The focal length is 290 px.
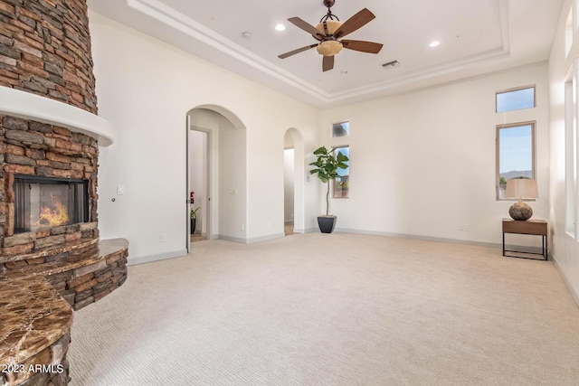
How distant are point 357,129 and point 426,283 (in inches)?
197

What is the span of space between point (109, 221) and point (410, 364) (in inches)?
157

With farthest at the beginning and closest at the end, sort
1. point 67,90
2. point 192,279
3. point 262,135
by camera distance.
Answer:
point 262,135, point 192,279, point 67,90

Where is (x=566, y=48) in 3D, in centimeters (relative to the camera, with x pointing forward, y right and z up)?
(346, 335, 175)

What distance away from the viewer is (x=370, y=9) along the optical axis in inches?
155

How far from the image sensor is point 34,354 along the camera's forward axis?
1120 millimetres

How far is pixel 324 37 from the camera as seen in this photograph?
3742 millimetres

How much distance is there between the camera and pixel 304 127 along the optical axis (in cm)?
762

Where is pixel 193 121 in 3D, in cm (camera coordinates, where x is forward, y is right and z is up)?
(630, -212, 157)

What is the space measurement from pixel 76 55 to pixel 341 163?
18.9 ft

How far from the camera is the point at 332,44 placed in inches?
148

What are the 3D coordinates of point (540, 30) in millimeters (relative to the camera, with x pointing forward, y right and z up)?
(4125, 3611, 2342)

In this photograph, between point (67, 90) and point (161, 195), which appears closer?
point (67, 90)

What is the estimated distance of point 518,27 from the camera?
161 inches

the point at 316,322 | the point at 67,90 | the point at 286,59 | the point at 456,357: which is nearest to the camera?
the point at 456,357

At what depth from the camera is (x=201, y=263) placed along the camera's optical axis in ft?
14.1

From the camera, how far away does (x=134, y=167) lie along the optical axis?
167 inches

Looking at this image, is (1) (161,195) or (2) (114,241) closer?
(2) (114,241)

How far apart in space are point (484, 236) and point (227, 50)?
19.6ft

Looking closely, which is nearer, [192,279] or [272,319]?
[272,319]

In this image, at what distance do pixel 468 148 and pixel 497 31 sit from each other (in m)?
2.20

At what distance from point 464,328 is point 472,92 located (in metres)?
5.35

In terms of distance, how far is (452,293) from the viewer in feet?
9.94
